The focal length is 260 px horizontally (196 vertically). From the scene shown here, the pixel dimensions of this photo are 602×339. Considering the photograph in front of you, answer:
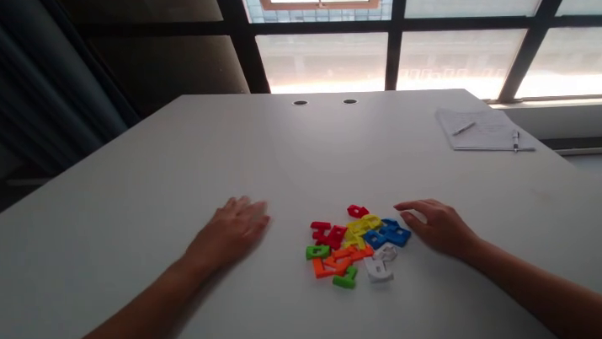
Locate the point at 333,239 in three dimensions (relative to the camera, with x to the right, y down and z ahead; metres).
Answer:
(0.057, 0.155, 0.441)

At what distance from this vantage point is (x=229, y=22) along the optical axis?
1.419 m

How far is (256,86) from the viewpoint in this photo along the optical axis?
173.5 centimetres

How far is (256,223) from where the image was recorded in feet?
1.582

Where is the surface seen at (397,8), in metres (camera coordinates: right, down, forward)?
(0.490, -1.088, 1.236)

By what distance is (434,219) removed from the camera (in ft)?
1.230

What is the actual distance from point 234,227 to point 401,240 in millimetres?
273

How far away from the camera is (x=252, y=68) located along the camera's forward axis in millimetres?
1602

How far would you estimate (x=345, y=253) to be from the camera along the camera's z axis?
411mm

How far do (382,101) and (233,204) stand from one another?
0.775 meters

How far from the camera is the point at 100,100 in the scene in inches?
67.71

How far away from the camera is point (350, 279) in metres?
0.372

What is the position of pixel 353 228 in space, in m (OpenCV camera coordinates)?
(0.094, 0.137, 0.450)

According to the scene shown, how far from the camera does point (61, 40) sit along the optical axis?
58.57 inches
